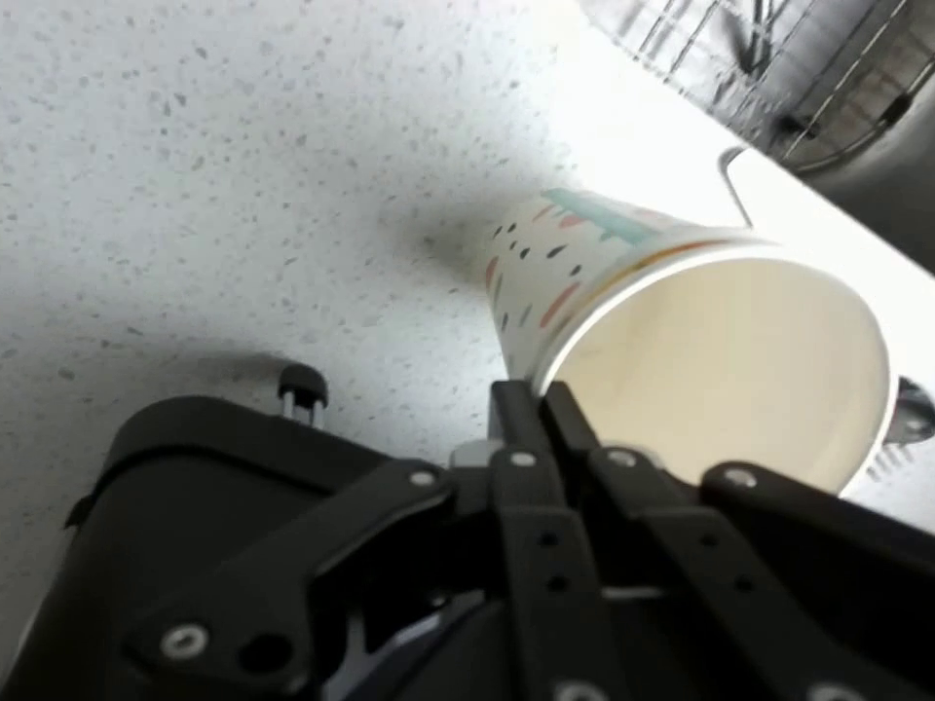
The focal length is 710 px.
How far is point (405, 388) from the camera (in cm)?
30.5
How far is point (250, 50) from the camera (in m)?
0.240
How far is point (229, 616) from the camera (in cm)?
8.8
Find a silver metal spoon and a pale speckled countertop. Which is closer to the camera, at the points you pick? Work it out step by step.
Silver metal spoon: pixel (913, 413), depth ≈ 30.8 cm
Pale speckled countertop: pixel (208, 196), depth ≈ 25.9 cm
Comparison: 25.9 < 30.8
Answer: pale speckled countertop
